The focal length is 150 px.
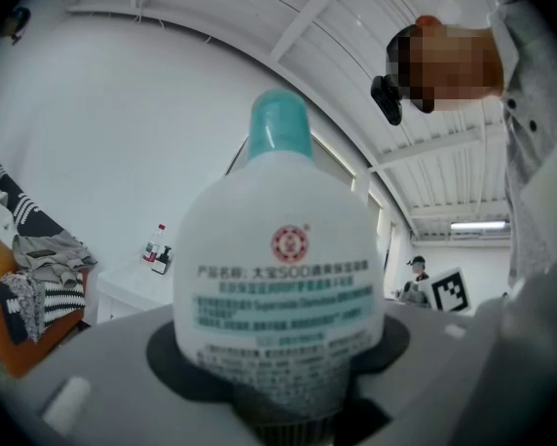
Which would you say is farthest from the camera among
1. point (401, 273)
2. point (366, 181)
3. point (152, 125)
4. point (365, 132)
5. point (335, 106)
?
point (401, 273)

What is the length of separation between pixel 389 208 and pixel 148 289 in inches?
135.71

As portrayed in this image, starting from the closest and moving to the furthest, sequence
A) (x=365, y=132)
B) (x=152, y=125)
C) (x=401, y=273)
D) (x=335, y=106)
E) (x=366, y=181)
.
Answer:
(x=152, y=125) < (x=335, y=106) < (x=365, y=132) < (x=366, y=181) < (x=401, y=273)

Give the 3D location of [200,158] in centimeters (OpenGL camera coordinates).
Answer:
(-53.8, 44.4, -88.5)

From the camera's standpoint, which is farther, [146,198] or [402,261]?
[402,261]

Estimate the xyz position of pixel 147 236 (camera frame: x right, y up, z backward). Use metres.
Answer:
(-0.792, -0.085, -0.713)

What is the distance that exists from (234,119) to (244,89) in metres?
0.401

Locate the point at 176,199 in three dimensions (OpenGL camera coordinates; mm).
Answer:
(-644, 149, -812)

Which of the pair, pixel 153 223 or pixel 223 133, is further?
pixel 223 133

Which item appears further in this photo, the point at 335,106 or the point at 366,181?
the point at 366,181

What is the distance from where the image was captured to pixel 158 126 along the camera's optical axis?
2.369ft

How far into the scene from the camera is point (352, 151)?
1823mm

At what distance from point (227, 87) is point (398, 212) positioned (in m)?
3.646

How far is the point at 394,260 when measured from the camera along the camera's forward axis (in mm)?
2664

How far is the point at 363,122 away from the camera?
4.979ft

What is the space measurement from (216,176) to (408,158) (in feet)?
7.581

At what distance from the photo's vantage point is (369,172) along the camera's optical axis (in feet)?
6.586

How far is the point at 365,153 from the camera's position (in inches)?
68.76

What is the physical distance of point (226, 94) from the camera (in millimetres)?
960

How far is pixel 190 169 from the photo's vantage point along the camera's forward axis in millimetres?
854

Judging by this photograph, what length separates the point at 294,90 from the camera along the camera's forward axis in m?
1.335

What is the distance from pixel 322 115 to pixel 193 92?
1.456 m

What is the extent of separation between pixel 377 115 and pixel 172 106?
2124mm
